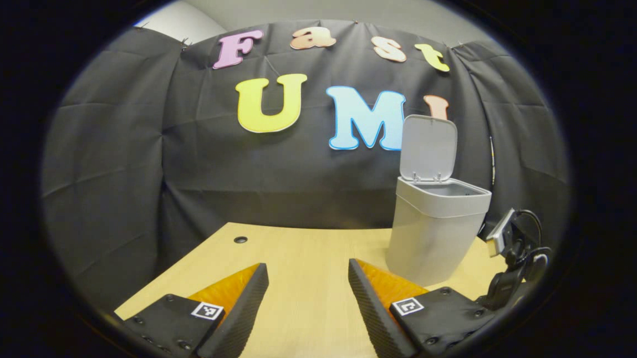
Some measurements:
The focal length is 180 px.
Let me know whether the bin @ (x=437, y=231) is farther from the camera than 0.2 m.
Yep
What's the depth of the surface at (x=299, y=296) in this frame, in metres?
0.362 m
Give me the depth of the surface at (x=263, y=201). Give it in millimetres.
768 mm
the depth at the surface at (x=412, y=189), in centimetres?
36.6 cm
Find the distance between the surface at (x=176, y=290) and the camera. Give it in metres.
0.283 m
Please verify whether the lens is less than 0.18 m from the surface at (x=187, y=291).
Nope
